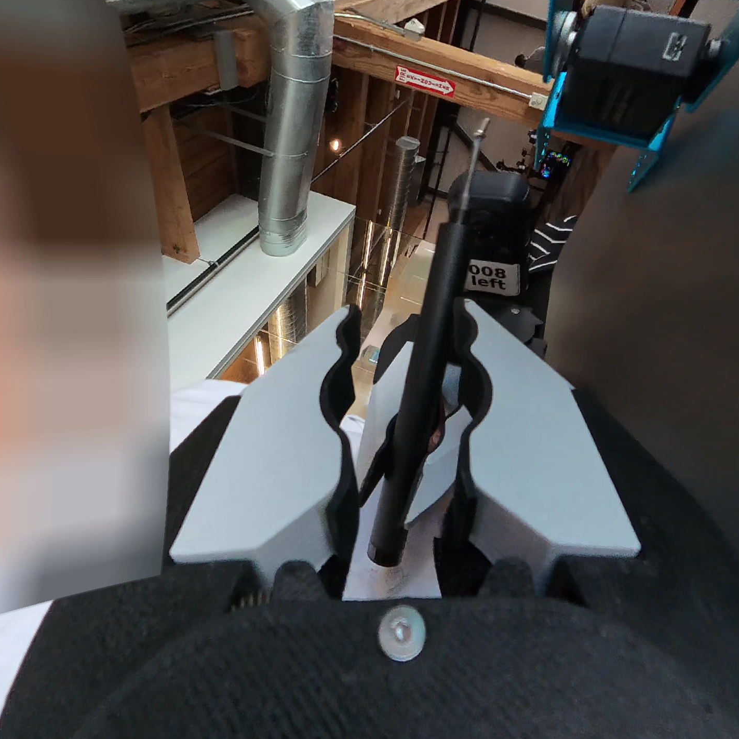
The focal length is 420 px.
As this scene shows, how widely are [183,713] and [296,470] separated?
0.116ft

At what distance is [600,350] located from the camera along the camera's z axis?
0.600 ft

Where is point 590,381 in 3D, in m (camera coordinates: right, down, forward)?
(0.103, 0.005, 0.184)

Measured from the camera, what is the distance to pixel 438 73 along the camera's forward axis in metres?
2.799

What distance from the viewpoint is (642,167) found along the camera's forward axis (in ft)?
0.640

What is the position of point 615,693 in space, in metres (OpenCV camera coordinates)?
(0.027, 0.035, 0.045)

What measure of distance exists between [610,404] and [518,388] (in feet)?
0.293

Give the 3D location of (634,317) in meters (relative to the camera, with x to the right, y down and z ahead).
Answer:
(0.109, -0.022, 0.159)

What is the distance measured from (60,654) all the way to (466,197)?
0.216m

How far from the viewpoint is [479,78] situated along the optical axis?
107.43 inches

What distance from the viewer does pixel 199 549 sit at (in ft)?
0.224

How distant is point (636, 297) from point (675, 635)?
149mm

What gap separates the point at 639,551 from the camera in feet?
0.200

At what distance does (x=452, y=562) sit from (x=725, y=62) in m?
0.214

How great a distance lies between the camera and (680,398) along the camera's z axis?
0.113 meters

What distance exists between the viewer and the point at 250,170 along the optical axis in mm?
3689

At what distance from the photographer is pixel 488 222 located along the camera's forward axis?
221mm

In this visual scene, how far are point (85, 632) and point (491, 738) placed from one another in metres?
0.051
